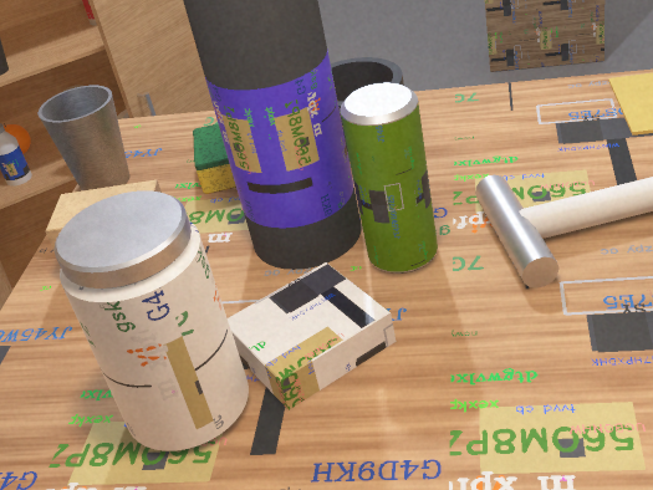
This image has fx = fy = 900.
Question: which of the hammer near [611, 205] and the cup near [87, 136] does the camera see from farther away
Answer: The cup

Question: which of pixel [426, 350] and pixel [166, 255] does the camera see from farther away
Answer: Pixel [426, 350]

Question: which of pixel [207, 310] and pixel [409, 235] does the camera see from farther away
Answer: Pixel [409, 235]

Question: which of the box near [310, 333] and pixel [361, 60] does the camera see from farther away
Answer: Pixel [361, 60]

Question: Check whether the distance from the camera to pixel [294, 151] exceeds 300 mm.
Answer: Yes

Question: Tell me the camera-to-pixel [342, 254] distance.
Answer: Approx. 693 mm

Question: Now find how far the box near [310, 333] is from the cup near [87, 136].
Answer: Approx. 316 mm

